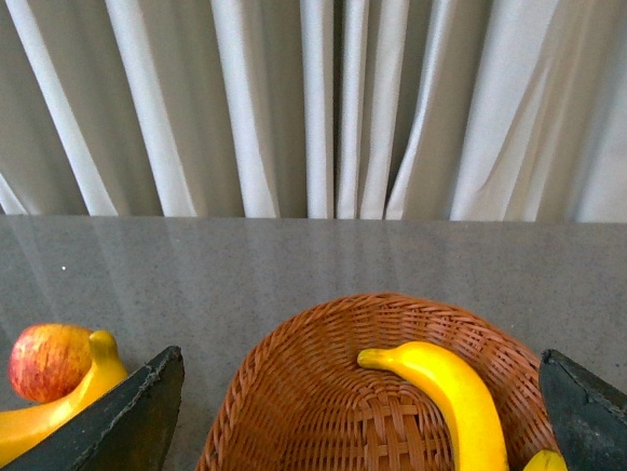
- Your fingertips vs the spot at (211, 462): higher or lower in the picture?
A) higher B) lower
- A)
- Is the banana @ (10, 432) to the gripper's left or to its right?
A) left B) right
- A)
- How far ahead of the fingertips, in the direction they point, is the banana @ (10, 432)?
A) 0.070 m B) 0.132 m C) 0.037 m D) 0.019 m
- B)
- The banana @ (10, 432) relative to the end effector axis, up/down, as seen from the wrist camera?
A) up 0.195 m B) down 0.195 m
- B)
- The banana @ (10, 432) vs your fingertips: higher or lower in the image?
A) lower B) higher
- A)
